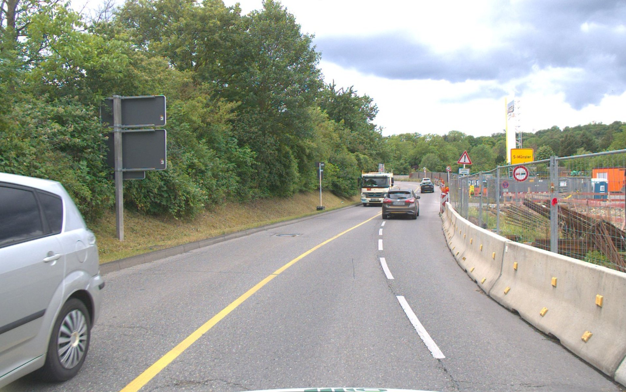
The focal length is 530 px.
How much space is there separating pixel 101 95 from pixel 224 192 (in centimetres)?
812

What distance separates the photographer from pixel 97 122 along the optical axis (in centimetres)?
1348

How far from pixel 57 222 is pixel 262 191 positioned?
78.0 feet

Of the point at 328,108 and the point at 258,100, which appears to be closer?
the point at 258,100

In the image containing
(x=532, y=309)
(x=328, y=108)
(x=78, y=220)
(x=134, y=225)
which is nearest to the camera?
(x=78, y=220)

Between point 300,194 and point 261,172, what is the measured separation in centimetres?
1070

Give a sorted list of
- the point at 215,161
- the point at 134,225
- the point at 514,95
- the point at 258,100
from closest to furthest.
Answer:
the point at 134,225, the point at 215,161, the point at 258,100, the point at 514,95

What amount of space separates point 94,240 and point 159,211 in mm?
13023

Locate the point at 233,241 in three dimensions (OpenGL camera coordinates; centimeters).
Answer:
(-248, -136, -1545)

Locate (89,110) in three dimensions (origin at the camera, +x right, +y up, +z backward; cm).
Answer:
(-580, 199, -1334)

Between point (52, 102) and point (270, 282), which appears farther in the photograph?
point (52, 102)

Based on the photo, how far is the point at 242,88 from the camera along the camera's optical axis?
1075 inches

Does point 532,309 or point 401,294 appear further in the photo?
point 401,294

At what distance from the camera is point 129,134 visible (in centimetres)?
1377

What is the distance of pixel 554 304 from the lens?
6067 mm

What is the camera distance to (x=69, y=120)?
1274cm

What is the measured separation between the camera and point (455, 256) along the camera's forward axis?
1244 centimetres

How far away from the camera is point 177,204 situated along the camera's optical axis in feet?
55.3

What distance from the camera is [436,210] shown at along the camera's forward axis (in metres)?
34.7

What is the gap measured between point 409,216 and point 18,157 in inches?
854

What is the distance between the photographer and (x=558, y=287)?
6108 mm

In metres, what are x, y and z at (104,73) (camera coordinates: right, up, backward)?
(-6.14, 3.26, -15.13)

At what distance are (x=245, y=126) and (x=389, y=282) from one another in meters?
18.1
